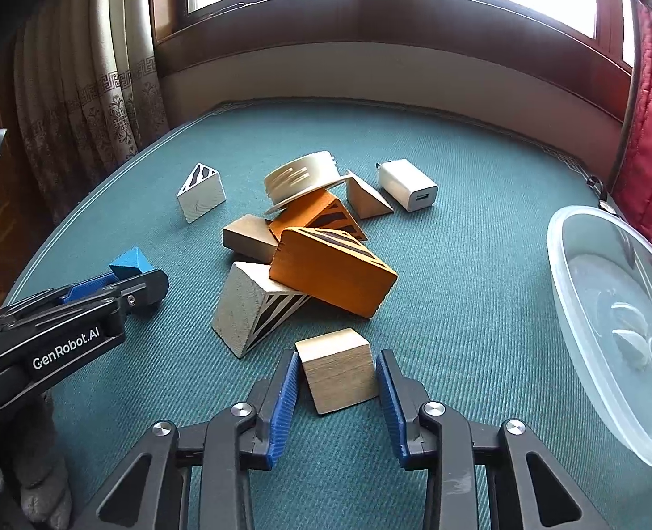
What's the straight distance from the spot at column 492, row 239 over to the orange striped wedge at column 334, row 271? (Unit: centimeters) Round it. ~13 cm
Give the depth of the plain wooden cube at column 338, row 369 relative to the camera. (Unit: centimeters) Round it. ~11 cm
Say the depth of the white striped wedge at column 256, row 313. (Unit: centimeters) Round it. ~12 cm
